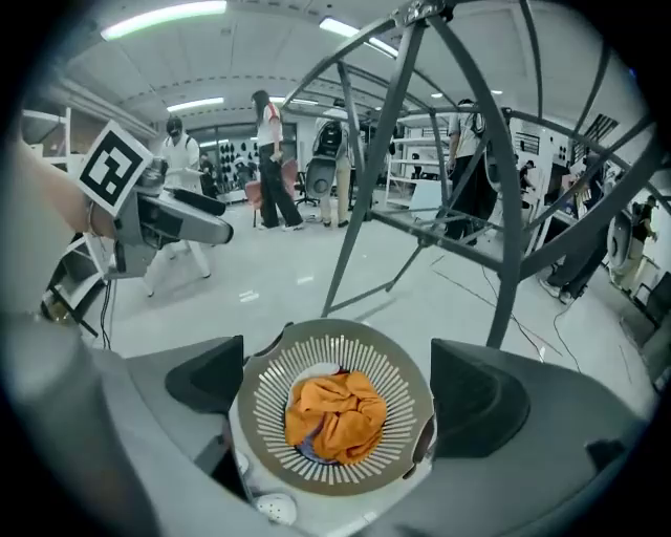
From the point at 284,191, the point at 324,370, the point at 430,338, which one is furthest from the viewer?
the point at 284,191

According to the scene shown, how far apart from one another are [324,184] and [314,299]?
1299 millimetres

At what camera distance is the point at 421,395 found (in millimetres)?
223

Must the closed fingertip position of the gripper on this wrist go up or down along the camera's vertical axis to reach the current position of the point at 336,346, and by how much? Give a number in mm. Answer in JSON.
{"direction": "down", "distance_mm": 176}

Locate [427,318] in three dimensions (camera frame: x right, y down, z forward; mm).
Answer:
(469, 273, 722)

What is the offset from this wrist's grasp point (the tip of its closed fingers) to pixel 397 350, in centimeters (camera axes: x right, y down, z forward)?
(14.1, 13.1, 19.6)

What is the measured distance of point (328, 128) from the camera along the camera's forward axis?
1.35 m

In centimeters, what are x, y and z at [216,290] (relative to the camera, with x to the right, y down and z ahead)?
(-77.2, 16.1, 87.5)

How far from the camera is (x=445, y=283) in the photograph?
965mm

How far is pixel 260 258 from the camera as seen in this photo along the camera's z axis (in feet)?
4.07

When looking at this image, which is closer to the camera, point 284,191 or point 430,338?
point 430,338

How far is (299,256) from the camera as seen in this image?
4.199 feet

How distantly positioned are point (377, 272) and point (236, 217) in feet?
9.04

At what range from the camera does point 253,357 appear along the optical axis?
279mm

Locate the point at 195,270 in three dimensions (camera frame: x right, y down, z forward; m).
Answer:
(-1.175, 0.041, 1.067)

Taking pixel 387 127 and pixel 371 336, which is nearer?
pixel 387 127

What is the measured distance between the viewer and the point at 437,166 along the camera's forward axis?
7.517 ft

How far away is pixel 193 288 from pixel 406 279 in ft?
4.81

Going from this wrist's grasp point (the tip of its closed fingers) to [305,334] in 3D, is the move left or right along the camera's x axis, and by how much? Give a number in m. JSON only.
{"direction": "left", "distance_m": 0.069}

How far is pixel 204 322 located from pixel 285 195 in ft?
4.93

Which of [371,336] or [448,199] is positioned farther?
[448,199]

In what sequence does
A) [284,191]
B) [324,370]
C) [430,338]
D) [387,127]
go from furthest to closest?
[284,191], [430,338], [324,370], [387,127]

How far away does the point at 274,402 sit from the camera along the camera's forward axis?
1.049ft

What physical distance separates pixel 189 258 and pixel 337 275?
1.66 m

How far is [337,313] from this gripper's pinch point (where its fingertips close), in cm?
68.3

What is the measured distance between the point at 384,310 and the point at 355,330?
1.497 ft

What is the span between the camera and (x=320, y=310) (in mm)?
778
